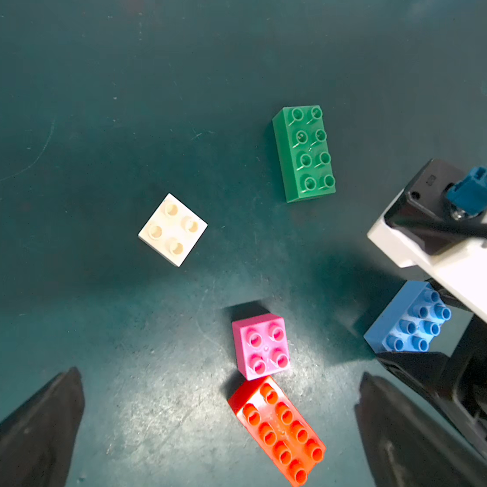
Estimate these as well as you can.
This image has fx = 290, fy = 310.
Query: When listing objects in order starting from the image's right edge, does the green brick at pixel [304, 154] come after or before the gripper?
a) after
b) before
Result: b
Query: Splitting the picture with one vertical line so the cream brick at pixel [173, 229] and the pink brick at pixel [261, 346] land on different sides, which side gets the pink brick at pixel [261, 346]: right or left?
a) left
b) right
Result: b
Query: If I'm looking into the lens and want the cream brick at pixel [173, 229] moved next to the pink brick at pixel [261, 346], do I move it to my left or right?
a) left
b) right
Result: a
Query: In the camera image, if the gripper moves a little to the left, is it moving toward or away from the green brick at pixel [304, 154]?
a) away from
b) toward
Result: a
